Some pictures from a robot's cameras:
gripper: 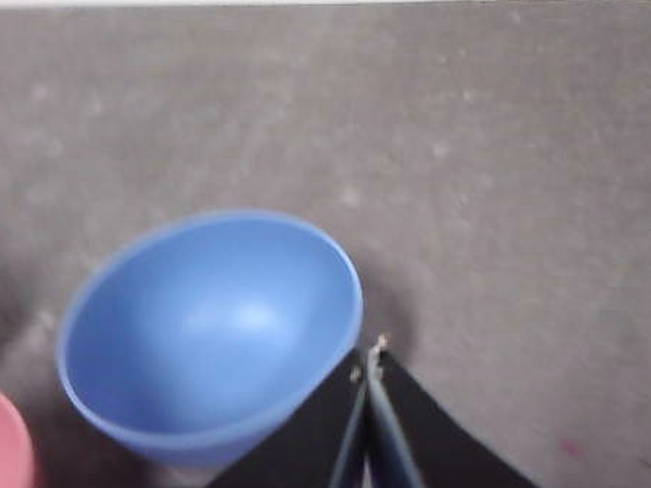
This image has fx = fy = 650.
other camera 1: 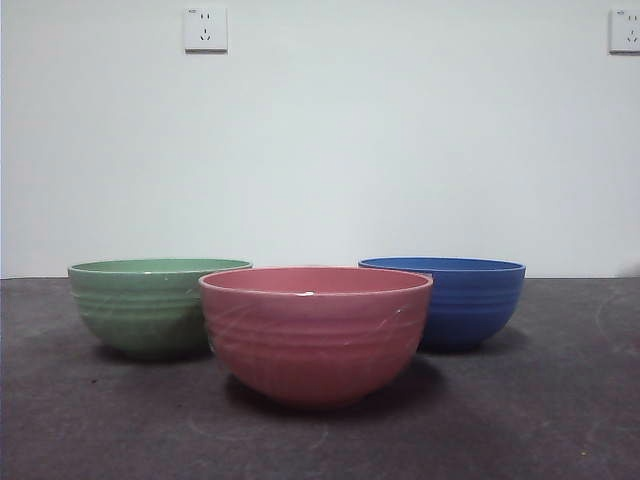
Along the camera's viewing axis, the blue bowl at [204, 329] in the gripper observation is 40.0 centimeters out.
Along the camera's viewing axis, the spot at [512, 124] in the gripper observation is 53.7 centimeters out.
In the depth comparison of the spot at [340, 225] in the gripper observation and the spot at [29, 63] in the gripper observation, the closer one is the spot at [340, 225] in the gripper observation.
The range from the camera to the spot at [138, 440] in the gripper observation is 28.7 centimeters.
